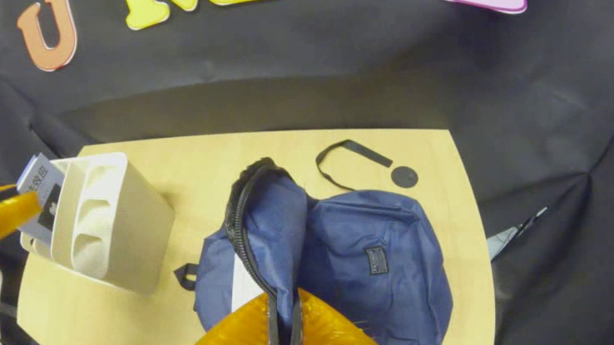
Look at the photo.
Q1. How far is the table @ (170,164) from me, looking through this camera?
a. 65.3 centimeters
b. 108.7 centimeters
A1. a. 65.3 centimeters

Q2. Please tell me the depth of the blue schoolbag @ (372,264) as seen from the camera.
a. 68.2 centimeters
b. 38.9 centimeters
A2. b. 38.9 centimeters

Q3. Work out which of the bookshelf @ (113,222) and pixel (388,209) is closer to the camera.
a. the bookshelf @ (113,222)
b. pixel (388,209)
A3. a. the bookshelf @ (113,222)

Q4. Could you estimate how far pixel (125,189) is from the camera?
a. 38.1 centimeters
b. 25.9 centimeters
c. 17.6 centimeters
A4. a. 38.1 centimeters

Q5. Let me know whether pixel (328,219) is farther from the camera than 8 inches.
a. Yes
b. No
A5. a. Yes

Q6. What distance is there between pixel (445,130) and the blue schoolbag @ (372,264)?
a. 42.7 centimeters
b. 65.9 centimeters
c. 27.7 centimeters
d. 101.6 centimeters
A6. a. 42.7 centimeters

